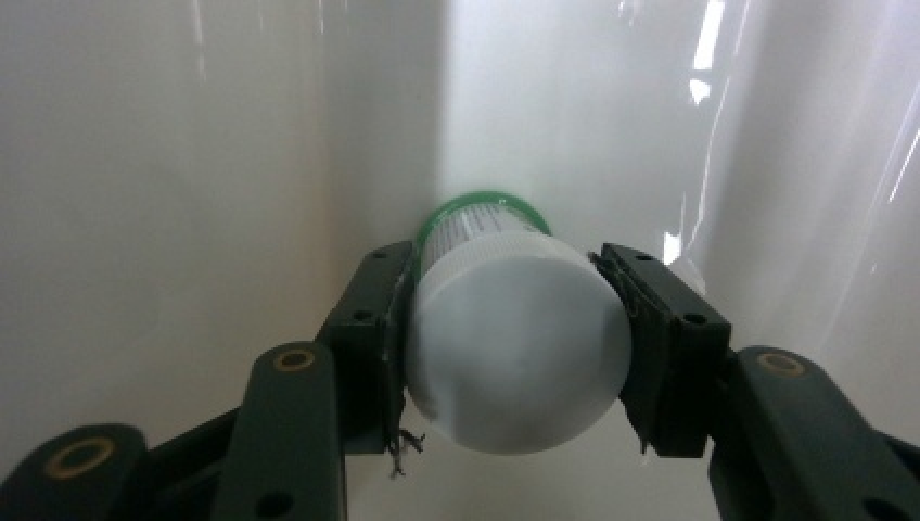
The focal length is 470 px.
Input: What would you say the width of the white bottle is in centimeters?
Output: About 3.8 cm.
Input: How far into the scene is the white bottle, counting from the camera in centimeters?
Output: 7.9 cm.
